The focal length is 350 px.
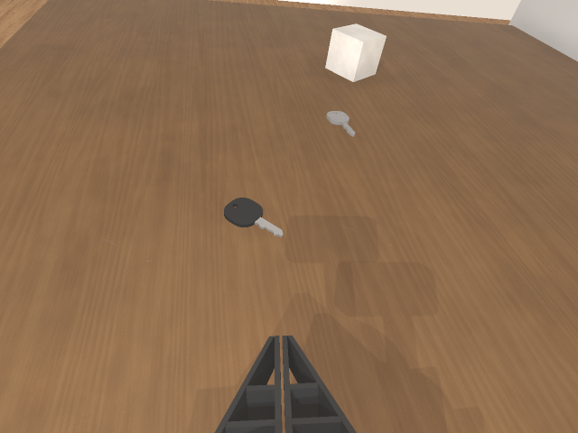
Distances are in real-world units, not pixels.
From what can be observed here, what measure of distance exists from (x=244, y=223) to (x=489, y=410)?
0.18 meters

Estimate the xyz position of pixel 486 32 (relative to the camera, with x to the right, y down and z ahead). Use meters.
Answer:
(0.390, -0.365, 0.692)

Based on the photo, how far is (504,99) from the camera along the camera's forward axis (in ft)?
1.53

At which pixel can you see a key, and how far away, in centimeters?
(248, 215), 25.4 centimeters

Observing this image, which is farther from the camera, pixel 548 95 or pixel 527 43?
pixel 527 43

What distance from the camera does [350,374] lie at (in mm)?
184

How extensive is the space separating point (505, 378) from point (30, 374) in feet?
0.80

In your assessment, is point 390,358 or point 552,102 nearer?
point 390,358

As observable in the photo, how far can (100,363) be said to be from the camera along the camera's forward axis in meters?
0.17

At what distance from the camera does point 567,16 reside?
639mm

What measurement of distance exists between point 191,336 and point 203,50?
398 mm

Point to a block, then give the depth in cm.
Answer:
(354, 51), 42.7 cm

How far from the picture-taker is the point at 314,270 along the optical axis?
23.0cm

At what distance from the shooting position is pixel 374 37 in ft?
1.41

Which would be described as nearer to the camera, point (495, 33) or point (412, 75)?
point (412, 75)

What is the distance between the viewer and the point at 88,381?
167 millimetres

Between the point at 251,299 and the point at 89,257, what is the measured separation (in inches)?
4.08

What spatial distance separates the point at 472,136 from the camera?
38.3 cm

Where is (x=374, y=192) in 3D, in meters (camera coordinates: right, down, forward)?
(0.072, -0.020, 0.294)
